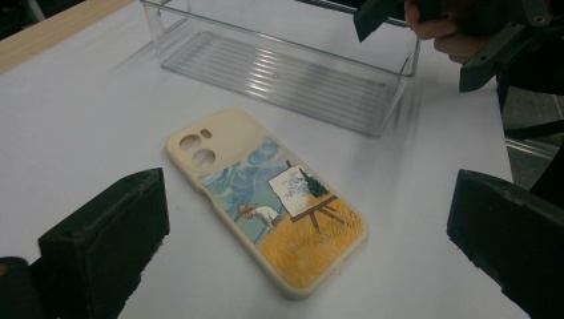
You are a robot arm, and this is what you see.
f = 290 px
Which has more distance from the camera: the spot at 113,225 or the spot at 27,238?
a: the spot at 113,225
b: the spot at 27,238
b

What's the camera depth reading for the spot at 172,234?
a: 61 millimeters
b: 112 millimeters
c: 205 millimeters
c

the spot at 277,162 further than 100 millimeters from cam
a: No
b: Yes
b

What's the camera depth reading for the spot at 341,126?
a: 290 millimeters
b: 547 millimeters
a

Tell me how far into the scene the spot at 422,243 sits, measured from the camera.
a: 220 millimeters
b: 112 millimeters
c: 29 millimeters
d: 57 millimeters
a

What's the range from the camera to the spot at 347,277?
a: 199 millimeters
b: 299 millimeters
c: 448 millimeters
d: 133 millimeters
a

